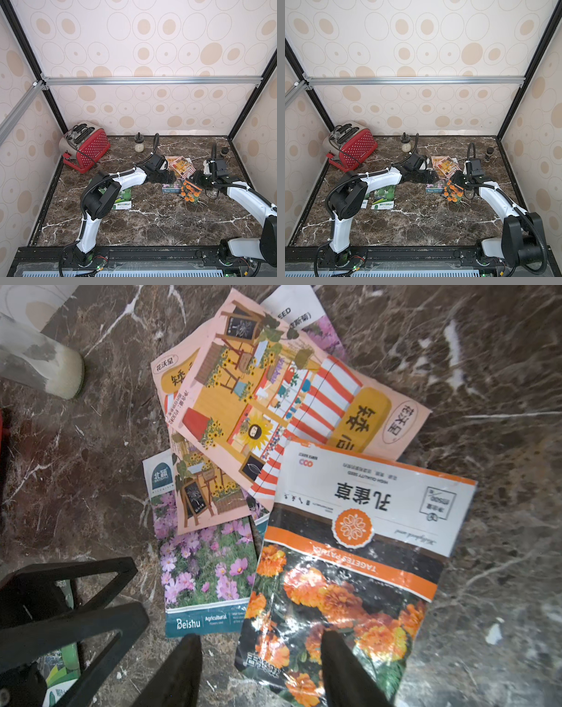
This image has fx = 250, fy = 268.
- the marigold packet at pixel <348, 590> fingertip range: 94 mm
